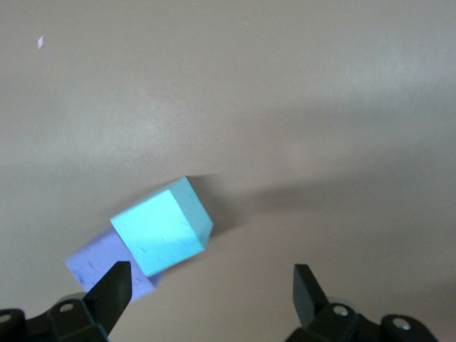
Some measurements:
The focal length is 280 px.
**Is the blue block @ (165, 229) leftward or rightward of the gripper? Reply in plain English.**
Easy: left.

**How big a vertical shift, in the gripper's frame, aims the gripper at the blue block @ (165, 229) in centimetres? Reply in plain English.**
1.0 centimetres up.

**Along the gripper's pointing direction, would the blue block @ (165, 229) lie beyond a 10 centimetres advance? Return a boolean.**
False

